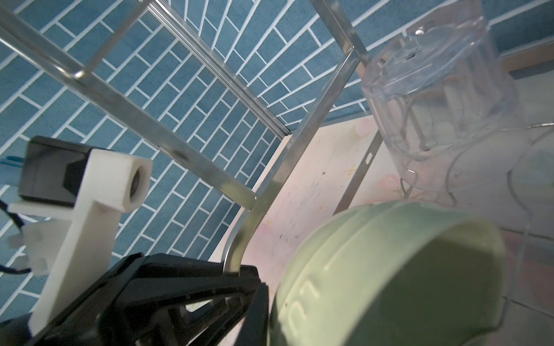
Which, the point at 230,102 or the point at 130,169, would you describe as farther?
the point at 230,102

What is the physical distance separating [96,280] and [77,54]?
0.561m

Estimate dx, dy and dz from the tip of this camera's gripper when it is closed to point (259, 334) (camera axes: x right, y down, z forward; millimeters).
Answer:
(-6, -8, -36)

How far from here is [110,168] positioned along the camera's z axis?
0.095m

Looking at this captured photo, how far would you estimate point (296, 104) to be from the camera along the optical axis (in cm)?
52.6

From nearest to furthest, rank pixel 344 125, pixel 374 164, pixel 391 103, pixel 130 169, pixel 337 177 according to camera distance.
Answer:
pixel 130 169 < pixel 391 103 < pixel 374 164 < pixel 337 177 < pixel 344 125

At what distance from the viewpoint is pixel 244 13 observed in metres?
0.378

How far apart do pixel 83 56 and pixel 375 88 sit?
0.615 meters

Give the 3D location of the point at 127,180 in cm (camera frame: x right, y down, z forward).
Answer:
(-8.0, 0.0, 10.1)

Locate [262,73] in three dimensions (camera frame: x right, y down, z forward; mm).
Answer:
(-50, -259, 499)

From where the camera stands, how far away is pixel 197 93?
21.63 inches

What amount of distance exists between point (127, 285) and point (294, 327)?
92 mm

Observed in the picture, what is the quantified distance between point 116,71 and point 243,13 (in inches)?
13.08

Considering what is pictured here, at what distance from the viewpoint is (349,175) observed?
12.24 inches

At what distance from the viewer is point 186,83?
1.750 feet

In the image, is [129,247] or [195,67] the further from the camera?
[195,67]

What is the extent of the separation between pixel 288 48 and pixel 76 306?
1.445ft

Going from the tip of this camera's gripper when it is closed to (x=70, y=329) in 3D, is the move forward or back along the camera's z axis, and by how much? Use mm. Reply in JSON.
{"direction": "back", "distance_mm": 17}

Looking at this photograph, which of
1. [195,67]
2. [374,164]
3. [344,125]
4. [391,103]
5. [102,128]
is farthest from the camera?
[195,67]

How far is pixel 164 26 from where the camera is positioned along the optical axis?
500 millimetres

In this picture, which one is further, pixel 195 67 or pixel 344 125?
pixel 195 67

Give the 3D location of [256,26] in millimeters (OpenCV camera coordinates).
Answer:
(-50, -288, 387)

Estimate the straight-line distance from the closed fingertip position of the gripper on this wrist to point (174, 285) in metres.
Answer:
0.057

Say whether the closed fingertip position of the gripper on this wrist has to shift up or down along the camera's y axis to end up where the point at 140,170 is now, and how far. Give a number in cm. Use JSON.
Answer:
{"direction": "up", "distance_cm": 5.6}

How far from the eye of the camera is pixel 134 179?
10.7cm

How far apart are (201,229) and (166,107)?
330 mm

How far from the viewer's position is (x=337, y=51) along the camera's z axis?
338mm
